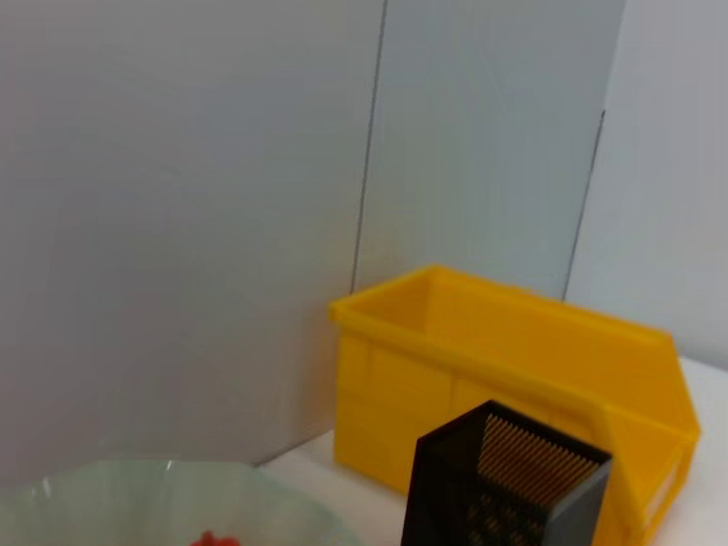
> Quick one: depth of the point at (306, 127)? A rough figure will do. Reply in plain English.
Judging by eye, the point at (306, 127) is 480 millimeters from the camera.
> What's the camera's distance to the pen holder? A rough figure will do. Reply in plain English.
From the lens, the pen holder is about 355 millimeters away.
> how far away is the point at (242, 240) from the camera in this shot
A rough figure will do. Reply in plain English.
The point at (242, 240) has a depth from the camera of 464 millimeters.
